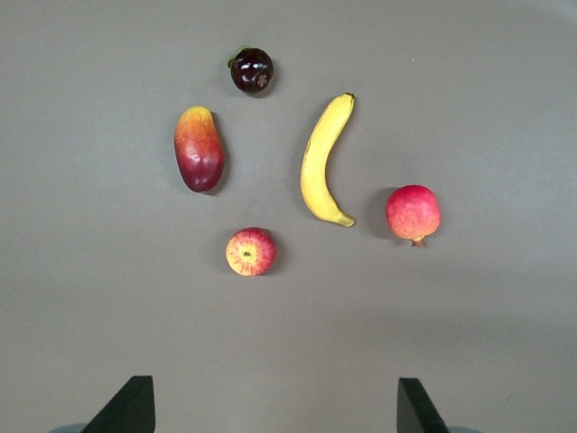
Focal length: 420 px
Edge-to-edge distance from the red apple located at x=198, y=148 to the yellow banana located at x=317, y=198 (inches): 4 in
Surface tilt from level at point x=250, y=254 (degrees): 3 degrees
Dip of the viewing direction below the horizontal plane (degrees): 85 degrees
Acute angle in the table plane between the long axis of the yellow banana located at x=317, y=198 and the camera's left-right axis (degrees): 89 degrees
